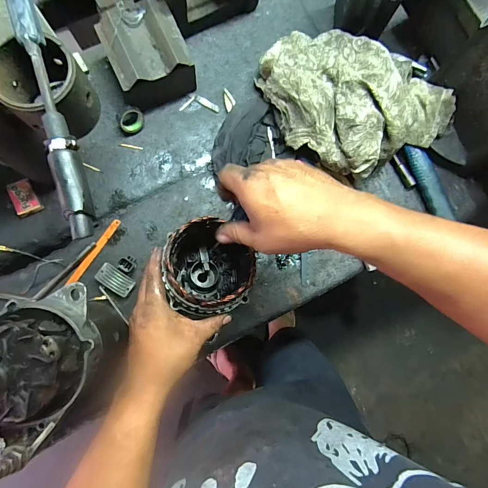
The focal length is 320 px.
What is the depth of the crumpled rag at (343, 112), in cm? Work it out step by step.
Endpoints: (271, 45), (429, 147)
Physical span: about 29.7 cm
Apparent span = sqrt((429 - 271)^2 + (147 - 45)^2) = 188 px
Depth = focal length * physical span / apparent span = 320 * 29.7 / 188 = 50.6 cm
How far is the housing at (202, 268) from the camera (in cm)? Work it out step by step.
Endpoints: (208, 216), (208, 317)
Physical span: about 14.7 cm
Apparent span = 317 - 216 = 101 px
Depth = focal length * physical span / apparent span = 320 * 14.7 / 101 = 46.6 cm
